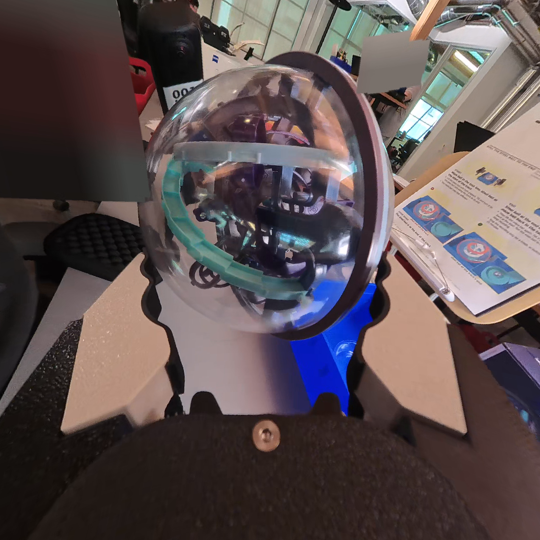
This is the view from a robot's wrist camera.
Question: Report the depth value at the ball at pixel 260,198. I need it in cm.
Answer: Looking through the camera, the ball at pixel 260,198 is about 10.7 centimetres away.

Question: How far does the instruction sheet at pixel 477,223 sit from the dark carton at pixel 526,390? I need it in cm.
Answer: In the real scene, the dark carton at pixel 526,390 and the instruction sheet at pixel 477,223 are separated by 28.9 centimetres, point to point.

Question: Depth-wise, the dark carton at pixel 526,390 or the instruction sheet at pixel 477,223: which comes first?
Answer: In the depth comparison of the dark carton at pixel 526,390 and the instruction sheet at pixel 477,223, the closer one is the dark carton.

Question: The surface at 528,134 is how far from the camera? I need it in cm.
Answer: The camera is separated from the surface at 528,134 by 46.3 centimetres.

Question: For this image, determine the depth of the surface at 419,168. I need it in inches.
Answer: In this image, the depth of the surface at 419,168 is roughly 184.7 inches.

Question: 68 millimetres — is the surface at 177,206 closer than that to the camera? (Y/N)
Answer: N

